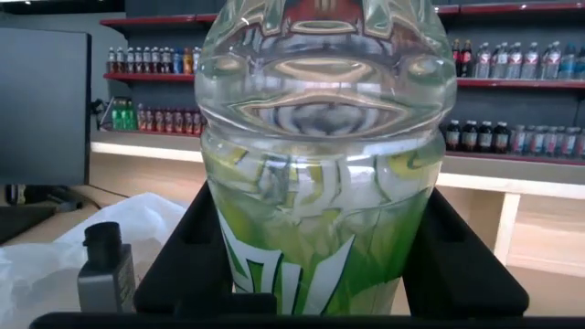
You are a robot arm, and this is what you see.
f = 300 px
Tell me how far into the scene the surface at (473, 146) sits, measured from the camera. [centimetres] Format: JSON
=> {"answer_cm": 173}
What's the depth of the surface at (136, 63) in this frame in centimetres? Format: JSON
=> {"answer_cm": 193}
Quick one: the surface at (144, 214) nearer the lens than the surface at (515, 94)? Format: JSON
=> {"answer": true}
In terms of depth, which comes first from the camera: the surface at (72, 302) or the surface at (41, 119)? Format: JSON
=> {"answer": "surface at (72, 302)"}
